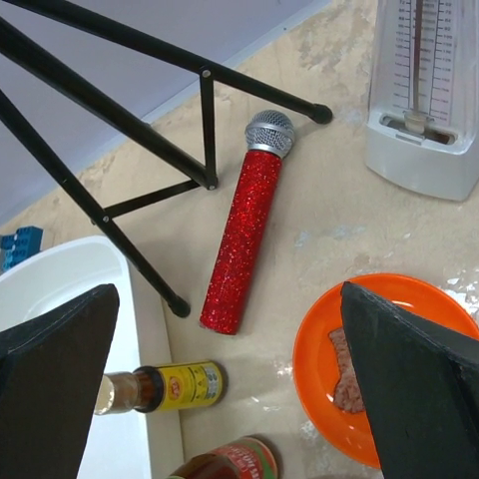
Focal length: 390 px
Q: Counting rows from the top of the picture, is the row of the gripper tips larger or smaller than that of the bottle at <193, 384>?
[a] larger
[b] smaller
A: b
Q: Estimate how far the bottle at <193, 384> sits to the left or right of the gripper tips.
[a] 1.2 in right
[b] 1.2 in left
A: b
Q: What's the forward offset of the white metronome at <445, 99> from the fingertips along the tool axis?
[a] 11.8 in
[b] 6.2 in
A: b
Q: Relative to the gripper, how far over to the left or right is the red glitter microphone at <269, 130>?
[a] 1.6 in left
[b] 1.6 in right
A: b
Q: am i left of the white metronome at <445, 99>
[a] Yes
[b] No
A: a
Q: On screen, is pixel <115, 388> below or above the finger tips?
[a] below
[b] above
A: a
